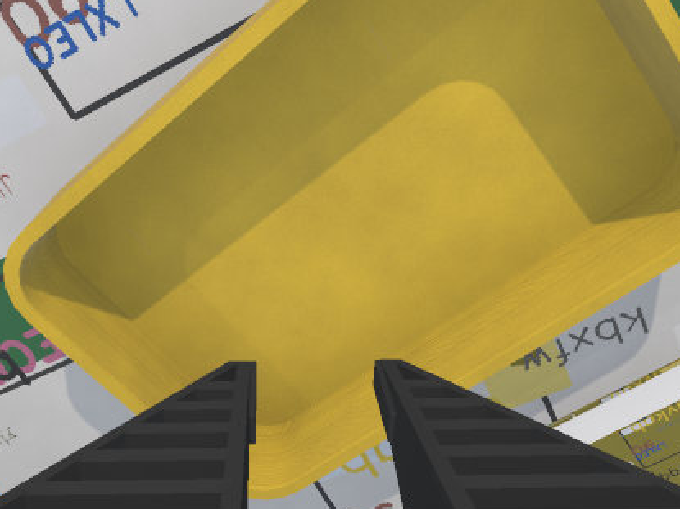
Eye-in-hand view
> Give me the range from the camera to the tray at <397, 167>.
229 mm
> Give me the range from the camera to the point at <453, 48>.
213 mm
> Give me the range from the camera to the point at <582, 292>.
220 mm
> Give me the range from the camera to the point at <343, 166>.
228 mm
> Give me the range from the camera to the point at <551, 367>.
272 mm
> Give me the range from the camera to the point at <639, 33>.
196 mm
